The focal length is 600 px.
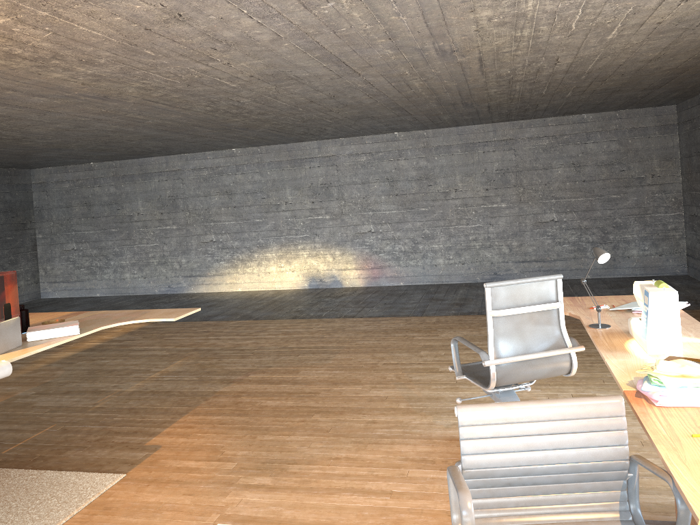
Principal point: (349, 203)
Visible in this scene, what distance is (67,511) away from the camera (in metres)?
3.06

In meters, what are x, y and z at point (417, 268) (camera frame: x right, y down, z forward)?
(1.14, 1.10, 10.22)

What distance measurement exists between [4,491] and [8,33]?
8.26 ft

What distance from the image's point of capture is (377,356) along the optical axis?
18.3ft

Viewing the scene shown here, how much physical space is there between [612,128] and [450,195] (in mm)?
2694

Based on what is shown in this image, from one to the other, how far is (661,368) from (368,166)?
851 cm

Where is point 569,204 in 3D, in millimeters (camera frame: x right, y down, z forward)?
(3485, 14, 9598)

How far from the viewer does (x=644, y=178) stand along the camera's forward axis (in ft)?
30.6

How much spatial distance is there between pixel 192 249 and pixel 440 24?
8.51 m

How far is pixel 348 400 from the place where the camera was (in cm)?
442

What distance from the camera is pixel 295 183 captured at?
35.1 ft

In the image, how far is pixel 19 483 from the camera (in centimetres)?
343

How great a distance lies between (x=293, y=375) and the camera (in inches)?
203

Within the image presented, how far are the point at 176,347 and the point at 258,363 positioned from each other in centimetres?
136

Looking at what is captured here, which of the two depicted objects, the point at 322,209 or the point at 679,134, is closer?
the point at 679,134

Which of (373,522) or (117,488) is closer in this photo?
(373,522)

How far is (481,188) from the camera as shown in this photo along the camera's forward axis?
32.5ft

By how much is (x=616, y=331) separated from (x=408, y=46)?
233 cm

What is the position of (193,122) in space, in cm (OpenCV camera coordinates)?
(-186, -97, 716)

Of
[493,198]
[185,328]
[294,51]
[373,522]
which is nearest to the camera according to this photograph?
[373,522]

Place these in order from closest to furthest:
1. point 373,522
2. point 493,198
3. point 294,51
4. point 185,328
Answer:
point 373,522
point 294,51
point 185,328
point 493,198

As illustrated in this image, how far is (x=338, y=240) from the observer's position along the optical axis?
1055 cm

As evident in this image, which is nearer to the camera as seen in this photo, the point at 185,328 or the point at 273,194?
the point at 185,328
